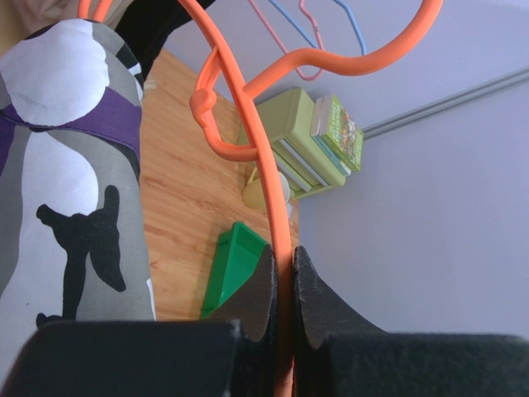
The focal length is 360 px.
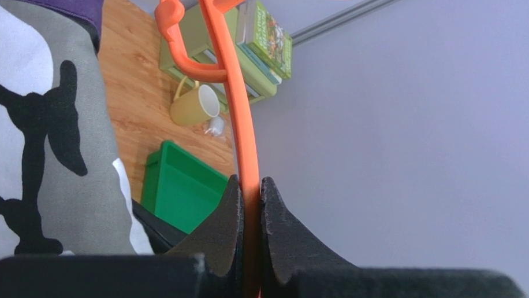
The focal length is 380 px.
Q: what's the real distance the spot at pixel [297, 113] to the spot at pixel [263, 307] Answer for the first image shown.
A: About 84.0 centimetres, straight-line.
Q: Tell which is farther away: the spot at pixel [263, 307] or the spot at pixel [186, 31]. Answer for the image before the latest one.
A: Farther: the spot at pixel [186, 31]
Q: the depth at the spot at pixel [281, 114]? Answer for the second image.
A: Maybe 111.9 centimetres.
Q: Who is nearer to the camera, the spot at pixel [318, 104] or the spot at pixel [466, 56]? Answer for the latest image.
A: Pretty sure it's the spot at pixel [466, 56].
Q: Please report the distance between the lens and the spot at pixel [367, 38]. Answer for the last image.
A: Maybe 103.6 centimetres.
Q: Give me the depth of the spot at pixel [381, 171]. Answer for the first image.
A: The depth is 106.1 centimetres.
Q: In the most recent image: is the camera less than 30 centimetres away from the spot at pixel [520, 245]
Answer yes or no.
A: No.
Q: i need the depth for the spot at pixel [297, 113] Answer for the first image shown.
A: It's 88.5 centimetres away.
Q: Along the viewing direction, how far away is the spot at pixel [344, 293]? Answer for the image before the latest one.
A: Maybe 99.8 centimetres.
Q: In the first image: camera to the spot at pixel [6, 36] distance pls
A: Roughly 56.0 centimetres from the viewpoint.
